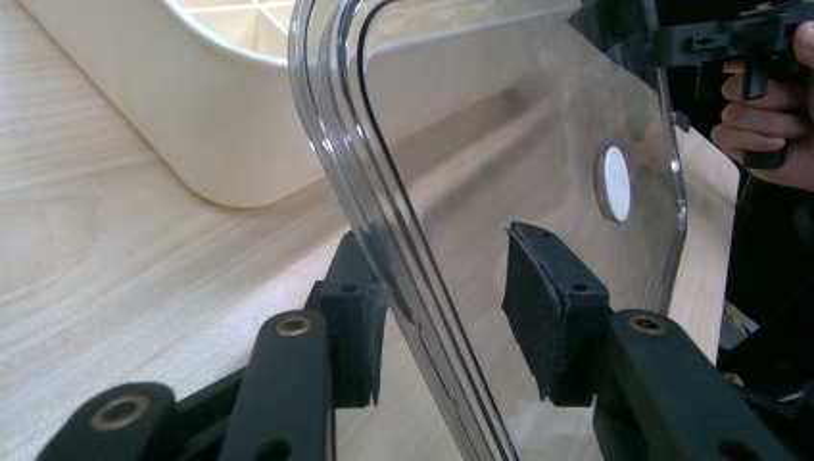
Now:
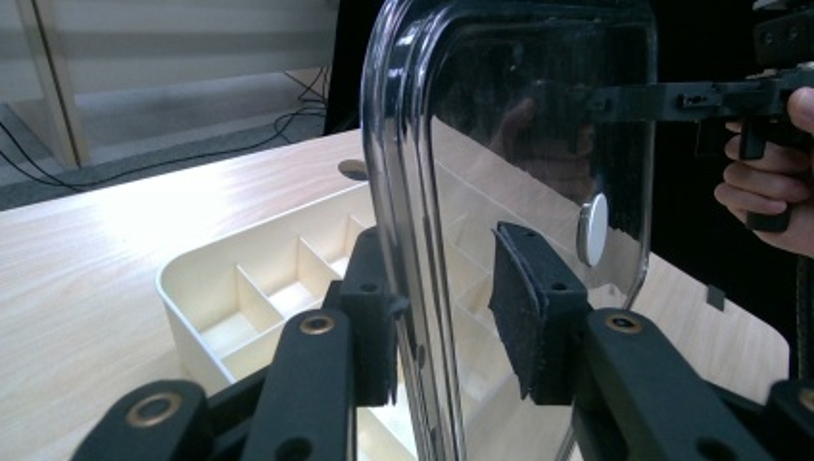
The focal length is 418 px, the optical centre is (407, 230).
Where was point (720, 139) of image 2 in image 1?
moved
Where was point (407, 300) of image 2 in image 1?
moved
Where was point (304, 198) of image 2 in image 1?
out of view
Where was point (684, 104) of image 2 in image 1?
moved
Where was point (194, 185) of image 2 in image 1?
out of view
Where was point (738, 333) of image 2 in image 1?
[698, 153]
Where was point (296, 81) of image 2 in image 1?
out of view
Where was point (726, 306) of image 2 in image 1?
[690, 131]
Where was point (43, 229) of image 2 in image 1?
out of view
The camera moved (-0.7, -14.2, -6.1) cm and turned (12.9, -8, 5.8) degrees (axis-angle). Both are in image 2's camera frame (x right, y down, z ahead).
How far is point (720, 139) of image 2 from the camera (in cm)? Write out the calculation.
Same point in image 1: it moved, so can't triangulate
Depth ≈ 31.1 cm
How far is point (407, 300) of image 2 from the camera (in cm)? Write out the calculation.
Same point in image 1: it moved, so can't triangulate
Depth ≈ 8.3 cm
